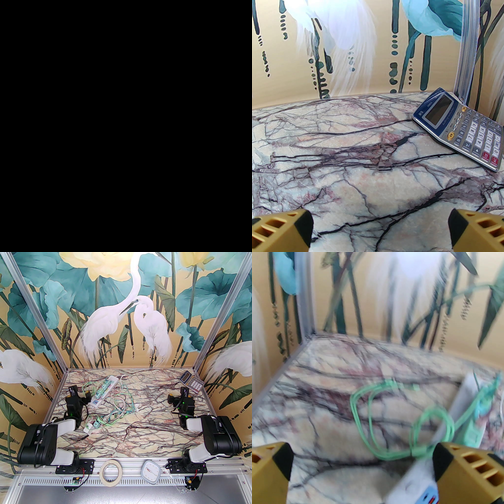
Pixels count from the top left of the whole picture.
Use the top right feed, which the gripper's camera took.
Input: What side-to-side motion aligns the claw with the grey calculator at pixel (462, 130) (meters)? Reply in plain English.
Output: I need to move sideways to line up with the grey calculator at pixel (462, 130), and the move is 0.137 meters to the right.
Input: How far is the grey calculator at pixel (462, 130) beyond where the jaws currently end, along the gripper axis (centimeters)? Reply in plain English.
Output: Projected onto the approach axis, the distance from the fingertips to the grey calculator at pixel (462, 130) comes to 17.7 centimeters.
